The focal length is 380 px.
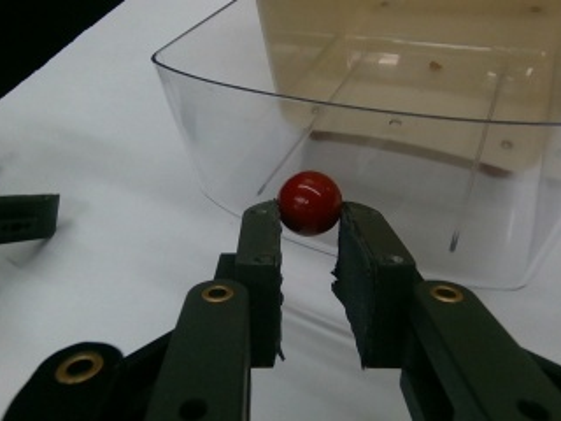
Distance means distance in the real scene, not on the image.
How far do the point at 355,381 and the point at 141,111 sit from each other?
8.98 inches

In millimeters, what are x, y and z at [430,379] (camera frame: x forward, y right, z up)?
(68, 27, -30)

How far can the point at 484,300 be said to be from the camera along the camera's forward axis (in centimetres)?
15.0

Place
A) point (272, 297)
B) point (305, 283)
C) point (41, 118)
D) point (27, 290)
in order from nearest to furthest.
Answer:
point (272, 297), point (305, 283), point (27, 290), point (41, 118)

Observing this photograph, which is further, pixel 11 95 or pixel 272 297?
pixel 11 95

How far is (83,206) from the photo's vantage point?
0.740 ft

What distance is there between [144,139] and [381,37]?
18.2 cm

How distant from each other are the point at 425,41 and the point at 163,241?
21.9 cm

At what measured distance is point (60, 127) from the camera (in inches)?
11.06

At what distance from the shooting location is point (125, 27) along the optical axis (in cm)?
36.2

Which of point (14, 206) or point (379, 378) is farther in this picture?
point (14, 206)

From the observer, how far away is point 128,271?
192 mm

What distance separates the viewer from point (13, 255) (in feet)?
0.698

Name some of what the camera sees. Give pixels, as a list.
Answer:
- red ball (307,200)

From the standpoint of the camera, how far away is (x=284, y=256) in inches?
7.06

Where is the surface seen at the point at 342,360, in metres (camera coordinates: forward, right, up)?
(0.147, 0.024, -0.058)

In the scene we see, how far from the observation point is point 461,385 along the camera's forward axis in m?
0.051
